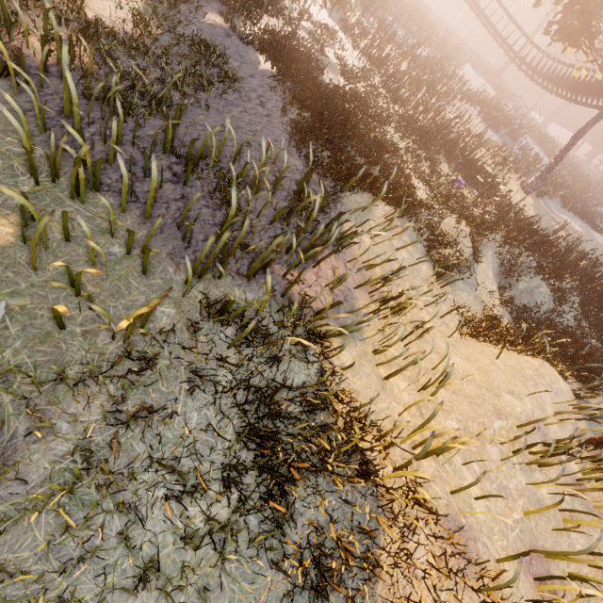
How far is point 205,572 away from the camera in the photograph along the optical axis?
3311 mm

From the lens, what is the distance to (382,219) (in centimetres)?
988

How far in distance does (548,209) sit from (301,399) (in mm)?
30399

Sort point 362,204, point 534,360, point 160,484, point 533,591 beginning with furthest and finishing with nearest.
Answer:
point 534,360
point 362,204
point 533,591
point 160,484

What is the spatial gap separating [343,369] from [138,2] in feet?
36.4

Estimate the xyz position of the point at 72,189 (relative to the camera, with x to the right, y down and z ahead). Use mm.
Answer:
(-3276, -1594, 4305)

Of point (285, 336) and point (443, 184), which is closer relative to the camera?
point (285, 336)

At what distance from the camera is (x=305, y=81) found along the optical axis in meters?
10.7

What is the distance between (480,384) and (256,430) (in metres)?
6.47

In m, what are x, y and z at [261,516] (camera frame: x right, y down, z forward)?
(-0.52, 2.81, 3.94)

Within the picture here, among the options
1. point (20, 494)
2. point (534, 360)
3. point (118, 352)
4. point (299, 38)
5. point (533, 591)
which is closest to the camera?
point (20, 494)

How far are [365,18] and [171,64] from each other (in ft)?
70.8

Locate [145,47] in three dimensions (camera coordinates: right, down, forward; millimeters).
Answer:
(-3796, -6182, 7340)

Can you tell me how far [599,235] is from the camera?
2928 cm

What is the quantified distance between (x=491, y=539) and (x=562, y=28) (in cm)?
2697

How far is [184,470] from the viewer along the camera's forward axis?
3438 millimetres

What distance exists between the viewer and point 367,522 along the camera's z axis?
449cm

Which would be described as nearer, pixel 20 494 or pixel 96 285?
pixel 20 494

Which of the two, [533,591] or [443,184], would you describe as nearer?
[533,591]

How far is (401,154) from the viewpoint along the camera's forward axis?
1388 cm

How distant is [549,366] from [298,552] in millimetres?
10354

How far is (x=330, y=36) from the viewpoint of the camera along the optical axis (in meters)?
16.2

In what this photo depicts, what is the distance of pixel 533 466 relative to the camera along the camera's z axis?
21.6 feet
